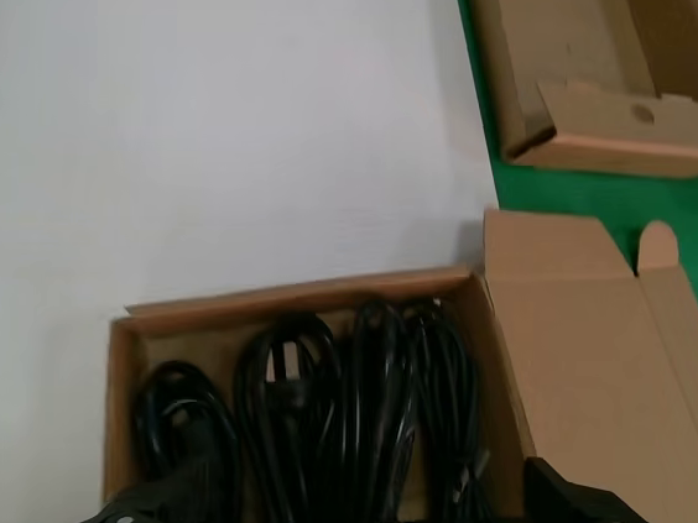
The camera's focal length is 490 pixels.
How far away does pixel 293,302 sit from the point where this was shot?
257 millimeters.

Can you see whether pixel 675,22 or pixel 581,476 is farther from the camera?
Pixel 675,22.

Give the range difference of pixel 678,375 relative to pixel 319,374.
82 millimeters.

